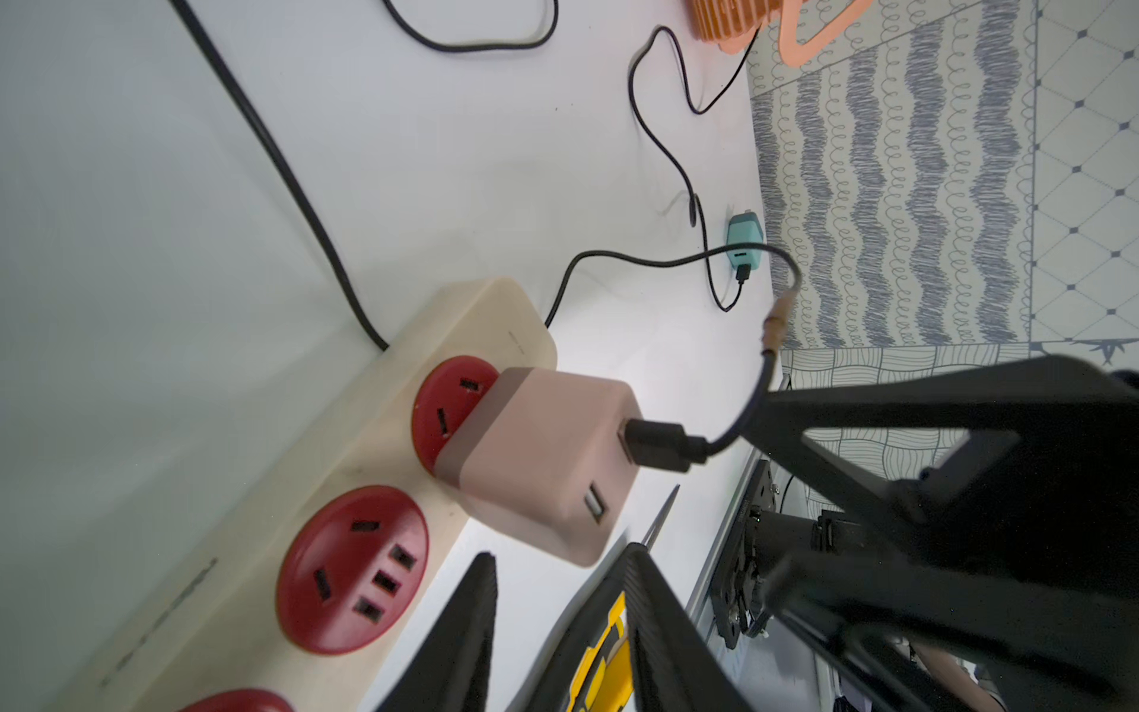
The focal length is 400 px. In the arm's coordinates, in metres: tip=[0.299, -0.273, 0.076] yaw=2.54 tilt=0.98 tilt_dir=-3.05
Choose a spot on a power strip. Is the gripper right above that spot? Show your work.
Power strip: at (199, 644)
Where the gripper would land: (546, 566)
Offset right in the image ~ -0.060 m
Offset up in the image ~ -0.005 m
Image right, in the arm's axes = (cos(yaw), sin(yaw)) = (cos(2.54), sin(2.54)) = (-0.824, 0.566)
Image up, in the arm's axes = (-sin(yaw), cos(yaw)) = (-0.566, -0.824)
Move = offset right * image right + offset up * image up = -0.060 * (-0.824, 0.566) + (-0.005) * (-0.566, -0.824) = (0.052, -0.030) m
Target = tip + move = (0.299, -0.273) + (0.052, -0.030) = (0.351, -0.303) m
Length of the move = sqrt(0.052**2 + (-0.030)**2) = 0.060 m
Lined up (within 0.02 m)? 0.060 >= 0.02, so no
